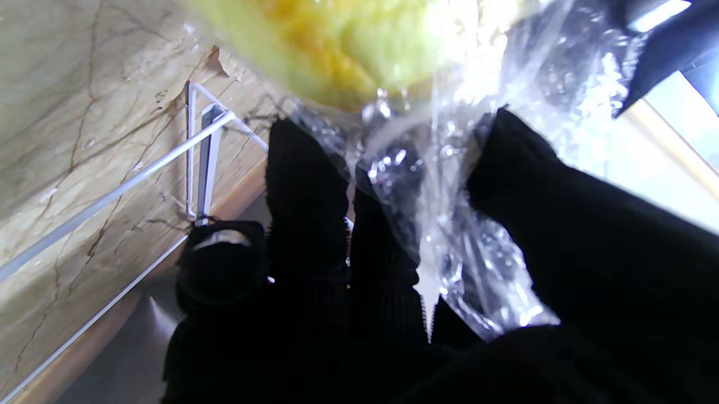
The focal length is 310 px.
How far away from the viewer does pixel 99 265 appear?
0.281 meters

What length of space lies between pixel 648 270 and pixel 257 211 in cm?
50.5

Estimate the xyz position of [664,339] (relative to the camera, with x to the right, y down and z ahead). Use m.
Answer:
(0.046, 0.021, 0.045)

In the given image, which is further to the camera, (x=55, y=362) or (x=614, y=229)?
(x=55, y=362)

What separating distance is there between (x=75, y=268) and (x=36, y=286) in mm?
32

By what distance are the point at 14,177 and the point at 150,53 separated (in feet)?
0.263

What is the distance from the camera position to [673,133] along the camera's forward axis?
838 millimetres

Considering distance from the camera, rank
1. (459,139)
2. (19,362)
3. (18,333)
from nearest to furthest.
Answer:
(459,139)
(18,333)
(19,362)

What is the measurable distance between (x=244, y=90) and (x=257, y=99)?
3.9 cm

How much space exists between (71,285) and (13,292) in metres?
0.073

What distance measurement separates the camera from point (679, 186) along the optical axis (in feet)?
2.580

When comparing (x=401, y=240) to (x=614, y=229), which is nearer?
(x=614, y=229)

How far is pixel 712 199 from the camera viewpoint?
31.80 inches

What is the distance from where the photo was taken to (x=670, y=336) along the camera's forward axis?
45 millimetres

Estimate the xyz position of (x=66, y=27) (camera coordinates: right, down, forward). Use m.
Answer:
(-0.101, -0.060, 0.103)

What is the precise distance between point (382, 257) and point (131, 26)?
0.139 meters

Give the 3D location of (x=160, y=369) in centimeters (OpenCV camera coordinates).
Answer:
(-26.6, 22.6, 40.9)

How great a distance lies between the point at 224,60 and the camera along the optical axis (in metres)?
0.191

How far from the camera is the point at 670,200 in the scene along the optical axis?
2.508 feet

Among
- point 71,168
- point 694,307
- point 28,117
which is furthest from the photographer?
point 71,168

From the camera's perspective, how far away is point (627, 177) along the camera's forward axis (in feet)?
2.443

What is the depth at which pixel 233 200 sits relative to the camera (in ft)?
1.631

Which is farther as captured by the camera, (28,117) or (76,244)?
(76,244)
